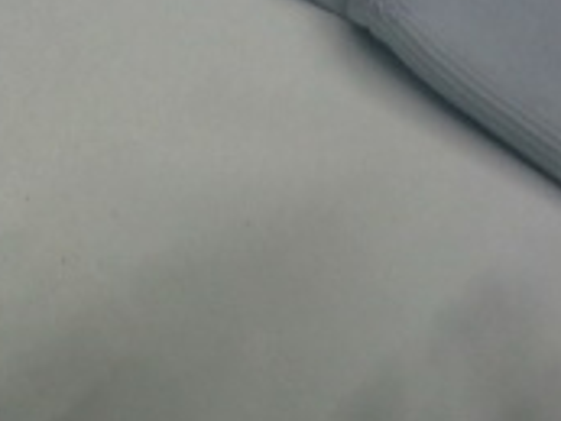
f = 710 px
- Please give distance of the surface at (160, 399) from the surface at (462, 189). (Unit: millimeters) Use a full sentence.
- The estimated distance from the surface at (462, 189) to the surface at (160, 399) is 72 millimeters.
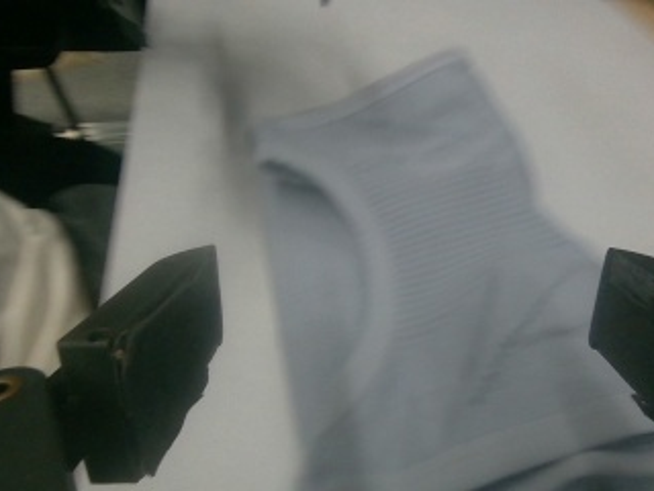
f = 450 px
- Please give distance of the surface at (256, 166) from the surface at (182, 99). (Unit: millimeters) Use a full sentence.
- The estimated distance from the surface at (182, 99) to the surface at (256, 166) is 101 millimeters.
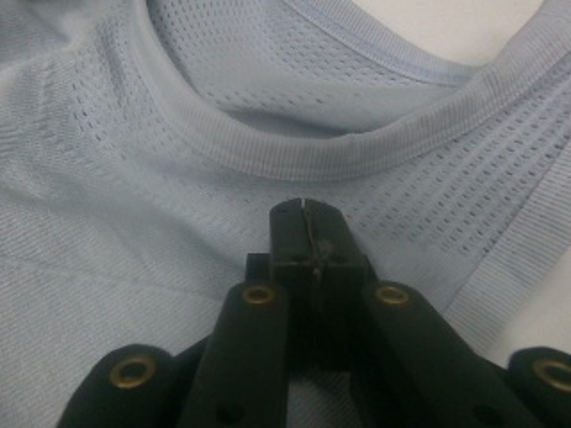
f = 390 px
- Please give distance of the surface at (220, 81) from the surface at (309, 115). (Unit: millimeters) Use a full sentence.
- The estimated distance from the surface at (309, 115) to the surface at (220, 81) is 35 millimeters.
